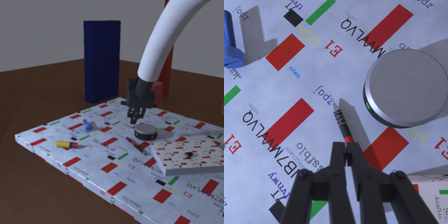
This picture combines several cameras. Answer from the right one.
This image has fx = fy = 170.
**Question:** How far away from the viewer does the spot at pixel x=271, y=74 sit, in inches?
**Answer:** approx. 8.9 in

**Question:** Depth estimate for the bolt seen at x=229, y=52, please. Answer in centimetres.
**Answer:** approx. 20.3 cm

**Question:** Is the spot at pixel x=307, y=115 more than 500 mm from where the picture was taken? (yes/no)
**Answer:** no

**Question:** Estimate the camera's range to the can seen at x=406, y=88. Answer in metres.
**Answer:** approx. 0.173 m

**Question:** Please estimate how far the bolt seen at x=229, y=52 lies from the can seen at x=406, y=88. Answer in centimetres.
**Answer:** approx. 21.3 cm

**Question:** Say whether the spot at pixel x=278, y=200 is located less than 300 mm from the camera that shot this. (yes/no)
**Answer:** yes

